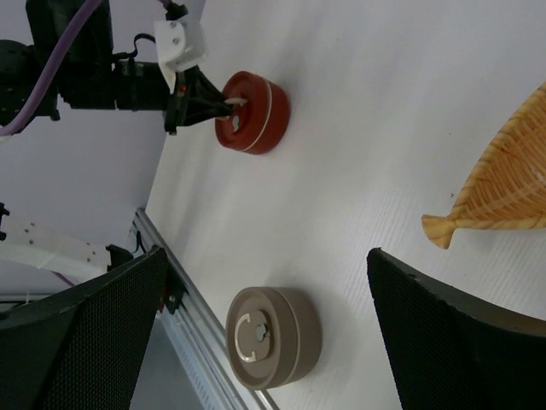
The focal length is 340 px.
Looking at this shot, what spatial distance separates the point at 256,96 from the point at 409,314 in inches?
16.14

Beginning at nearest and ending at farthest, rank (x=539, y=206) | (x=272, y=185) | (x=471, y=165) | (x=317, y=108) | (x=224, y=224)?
1. (x=539, y=206)
2. (x=471, y=165)
3. (x=317, y=108)
4. (x=272, y=185)
5. (x=224, y=224)

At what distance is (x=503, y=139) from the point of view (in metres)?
0.247

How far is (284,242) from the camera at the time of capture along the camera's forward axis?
0.467m

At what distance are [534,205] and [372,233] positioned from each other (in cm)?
15.1

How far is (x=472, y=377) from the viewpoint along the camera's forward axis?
71 millimetres

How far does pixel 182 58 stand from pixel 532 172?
32.5 cm

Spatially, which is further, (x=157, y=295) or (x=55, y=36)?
(x=55, y=36)

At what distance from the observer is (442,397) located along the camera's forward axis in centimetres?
8.4

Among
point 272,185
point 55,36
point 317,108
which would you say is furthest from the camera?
point 272,185

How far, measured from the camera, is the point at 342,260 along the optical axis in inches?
15.19

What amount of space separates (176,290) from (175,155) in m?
0.325

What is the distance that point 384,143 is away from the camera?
0.364 meters

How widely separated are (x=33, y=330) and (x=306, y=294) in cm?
37.6

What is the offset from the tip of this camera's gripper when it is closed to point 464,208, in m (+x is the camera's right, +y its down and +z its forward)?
(0.148, -0.019, 0.102)

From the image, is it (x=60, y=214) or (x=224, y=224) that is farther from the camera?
(x=60, y=214)

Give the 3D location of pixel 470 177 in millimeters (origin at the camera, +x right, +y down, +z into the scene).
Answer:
(150, -23, 252)

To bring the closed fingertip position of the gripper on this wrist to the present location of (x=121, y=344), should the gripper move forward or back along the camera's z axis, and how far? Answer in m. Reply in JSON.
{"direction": "back", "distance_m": 0.046}

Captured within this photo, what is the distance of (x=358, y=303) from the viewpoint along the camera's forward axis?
361mm

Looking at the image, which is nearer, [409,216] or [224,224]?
[409,216]

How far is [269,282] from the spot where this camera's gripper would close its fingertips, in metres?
0.341

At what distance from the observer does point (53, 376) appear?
0.071 m

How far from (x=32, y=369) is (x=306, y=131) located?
430 millimetres

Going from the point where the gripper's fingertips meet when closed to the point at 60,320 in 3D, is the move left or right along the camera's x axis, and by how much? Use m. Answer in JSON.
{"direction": "left", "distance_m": 0.044}

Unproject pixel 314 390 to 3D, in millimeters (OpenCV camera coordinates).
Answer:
(49, 215, 391)

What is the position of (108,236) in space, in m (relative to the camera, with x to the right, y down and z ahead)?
(-0.475, 0.082, 0.962)

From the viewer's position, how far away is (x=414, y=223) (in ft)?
1.069
